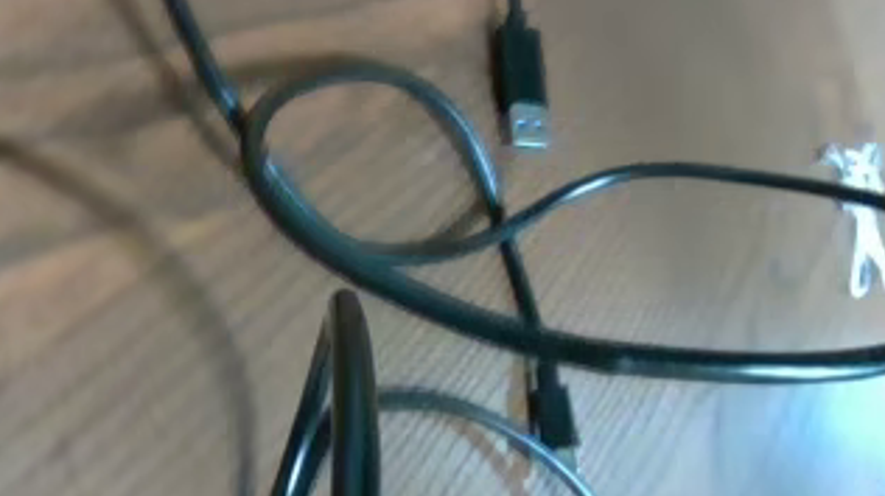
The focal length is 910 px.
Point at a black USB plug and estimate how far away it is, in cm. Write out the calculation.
Position in the image: (519, 68)
Edge pixels: (513, 17), (526, 145)
Apparent size = √((526 − 513)² + (145 − 17)²) = 129 px
Physical size ≈ 4.2 cm
Depth = focal length × physical size ÷ apparent size = 910 × 4.2 ÷ 129 = 29.6 cm
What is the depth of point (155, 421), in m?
0.167
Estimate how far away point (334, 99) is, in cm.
22.5
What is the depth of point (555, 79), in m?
0.321
